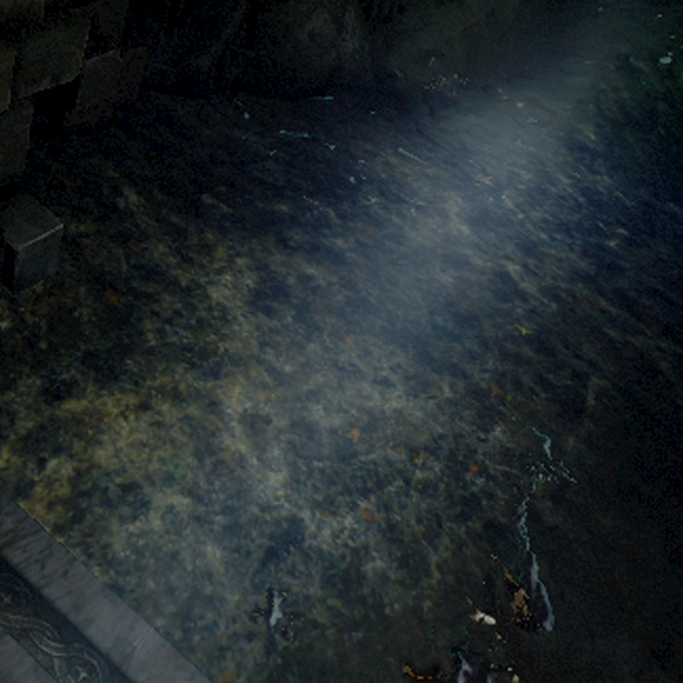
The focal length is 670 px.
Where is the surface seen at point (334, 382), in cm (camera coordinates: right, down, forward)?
(-6, 20, 366)

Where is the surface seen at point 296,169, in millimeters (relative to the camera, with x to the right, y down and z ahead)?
(-372, -1374, 5235)

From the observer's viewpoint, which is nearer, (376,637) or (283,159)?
(376,637)

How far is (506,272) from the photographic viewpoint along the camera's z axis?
5.27 m

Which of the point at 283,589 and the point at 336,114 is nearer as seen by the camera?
the point at 283,589

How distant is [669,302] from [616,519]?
2.69 metres

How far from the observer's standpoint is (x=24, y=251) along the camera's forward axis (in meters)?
2.79

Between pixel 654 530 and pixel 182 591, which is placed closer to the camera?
pixel 182 591

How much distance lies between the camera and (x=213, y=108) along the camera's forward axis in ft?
17.7

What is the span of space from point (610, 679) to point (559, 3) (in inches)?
384

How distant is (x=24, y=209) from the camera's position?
2.91 m

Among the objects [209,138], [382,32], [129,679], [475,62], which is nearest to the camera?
[129,679]

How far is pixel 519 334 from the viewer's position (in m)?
4.70

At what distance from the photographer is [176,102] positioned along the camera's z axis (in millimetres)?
4983

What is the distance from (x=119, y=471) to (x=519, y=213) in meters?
4.61

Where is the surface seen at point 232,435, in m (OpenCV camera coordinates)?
(-0.52, 0.42, 3.15)

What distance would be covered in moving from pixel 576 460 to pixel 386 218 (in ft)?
7.04

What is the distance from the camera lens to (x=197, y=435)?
10.1 ft

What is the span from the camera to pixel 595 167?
26.7ft

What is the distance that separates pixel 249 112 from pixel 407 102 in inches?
102

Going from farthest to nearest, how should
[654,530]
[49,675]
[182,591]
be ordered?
1. [654,530]
2. [182,591]
3. [49,675]

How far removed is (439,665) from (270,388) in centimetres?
134

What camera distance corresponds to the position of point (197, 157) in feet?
15.5
